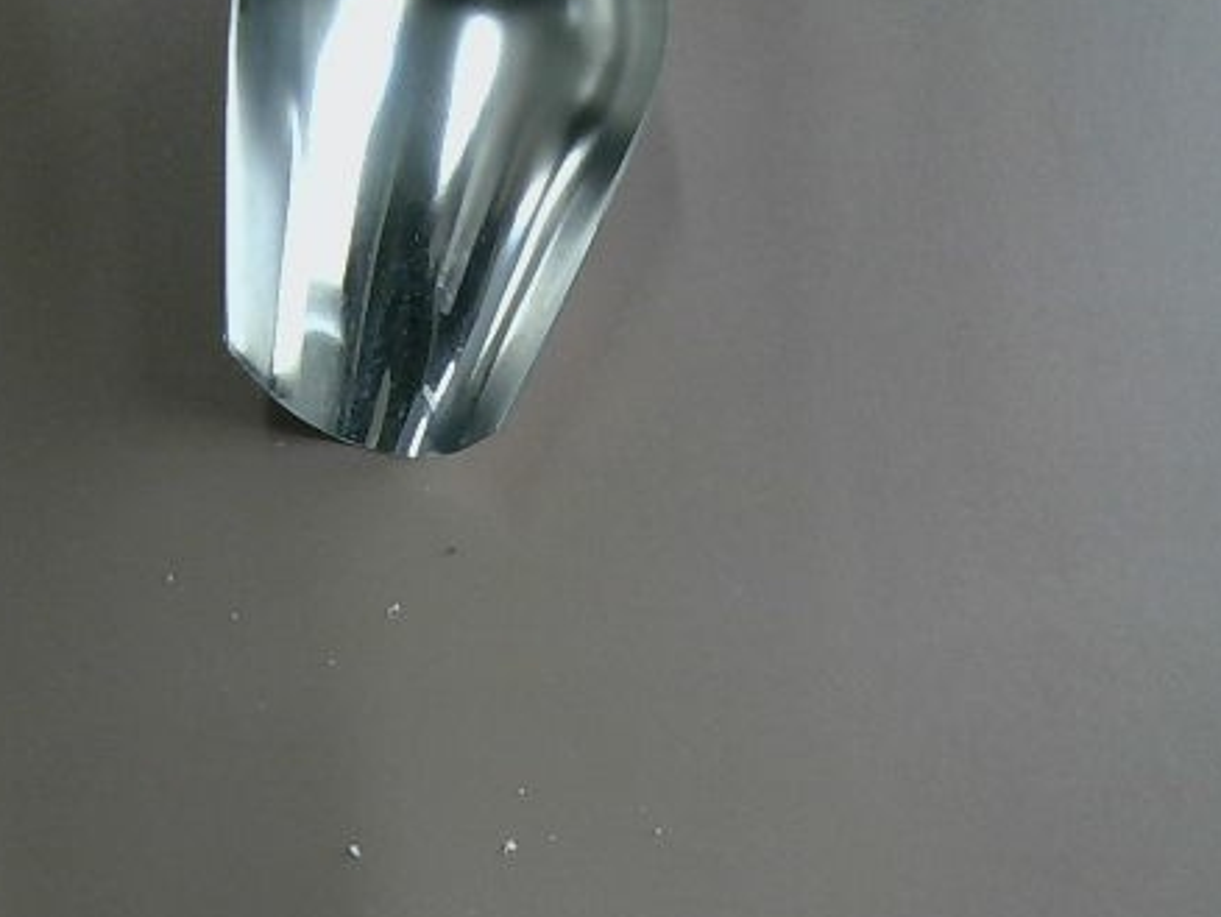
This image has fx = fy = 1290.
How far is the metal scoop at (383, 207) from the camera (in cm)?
29.5
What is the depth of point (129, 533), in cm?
32.3
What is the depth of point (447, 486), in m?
0.328
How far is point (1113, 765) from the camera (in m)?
0.339
